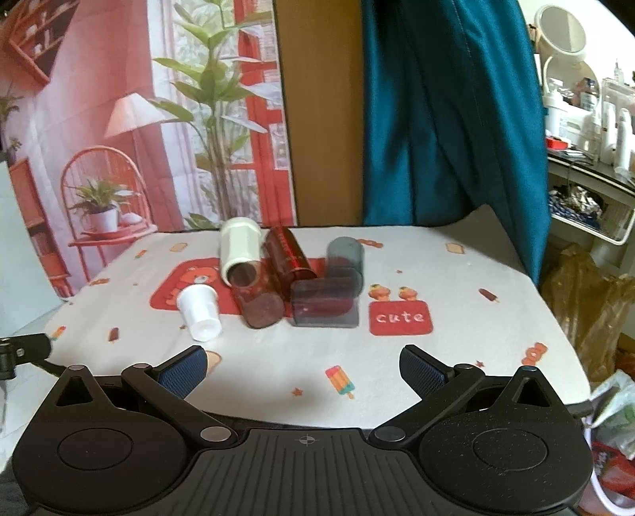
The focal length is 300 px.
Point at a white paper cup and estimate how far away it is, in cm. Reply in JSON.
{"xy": [197, 303], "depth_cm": 40.2}
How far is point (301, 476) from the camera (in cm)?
4.5
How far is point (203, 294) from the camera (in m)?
0.42
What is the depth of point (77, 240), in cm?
92.2
